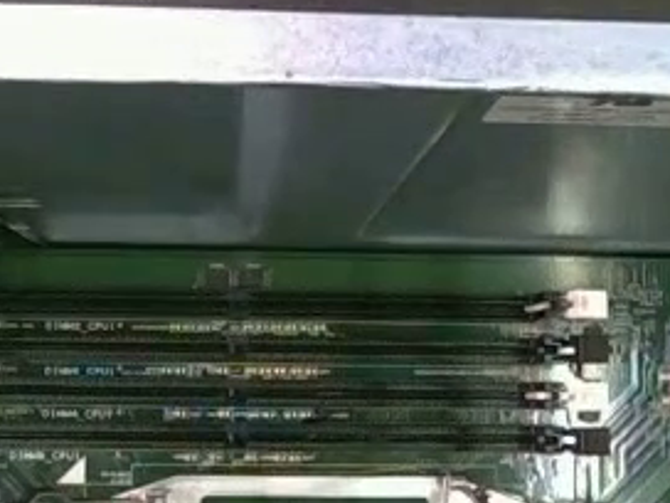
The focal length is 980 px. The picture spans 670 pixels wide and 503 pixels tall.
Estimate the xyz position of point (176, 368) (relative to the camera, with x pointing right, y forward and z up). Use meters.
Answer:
(-0.037, 0.225, -0.027)

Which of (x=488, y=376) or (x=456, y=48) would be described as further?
(x=488, y=376)

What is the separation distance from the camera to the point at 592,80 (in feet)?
0.287

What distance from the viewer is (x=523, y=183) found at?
175 mm

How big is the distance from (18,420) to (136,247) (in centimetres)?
4.8

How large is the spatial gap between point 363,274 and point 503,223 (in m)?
0.037

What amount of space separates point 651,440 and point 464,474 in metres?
0.047

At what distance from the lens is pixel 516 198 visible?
0.187 m

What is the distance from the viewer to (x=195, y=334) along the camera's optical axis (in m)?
0.225

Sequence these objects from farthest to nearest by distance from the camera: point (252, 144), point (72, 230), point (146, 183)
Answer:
1. point (72, 230)
2. point (146, 183)
3. point (252, 144)

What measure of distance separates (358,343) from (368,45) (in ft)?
0.487

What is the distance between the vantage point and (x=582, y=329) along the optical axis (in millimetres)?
226

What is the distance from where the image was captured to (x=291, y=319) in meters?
0.229

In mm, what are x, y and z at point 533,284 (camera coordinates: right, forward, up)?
(47, 237, -8)

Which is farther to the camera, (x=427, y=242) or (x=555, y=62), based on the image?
(x=427, y=242)

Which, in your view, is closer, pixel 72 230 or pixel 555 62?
pixel 555 62

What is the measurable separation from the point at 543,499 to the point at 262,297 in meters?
0.082

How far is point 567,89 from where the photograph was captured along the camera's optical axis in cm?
8.7

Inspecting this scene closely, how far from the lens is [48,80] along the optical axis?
0.272 ft

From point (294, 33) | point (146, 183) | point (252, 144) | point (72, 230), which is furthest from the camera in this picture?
point (72, 230)

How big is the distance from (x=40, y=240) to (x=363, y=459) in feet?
0.299

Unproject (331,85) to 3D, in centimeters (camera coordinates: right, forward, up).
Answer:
(0.0, 8.6, 1.4)

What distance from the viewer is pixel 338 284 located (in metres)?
0.232
